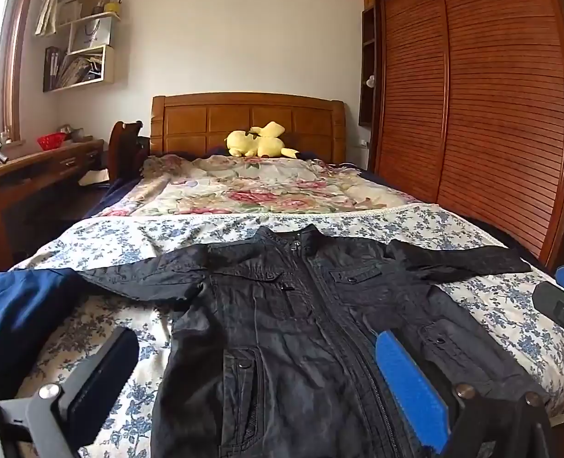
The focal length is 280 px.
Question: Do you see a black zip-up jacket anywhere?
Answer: yep

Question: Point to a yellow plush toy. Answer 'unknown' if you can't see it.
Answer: (258, 140)

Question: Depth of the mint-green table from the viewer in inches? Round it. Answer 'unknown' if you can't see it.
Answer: unknown

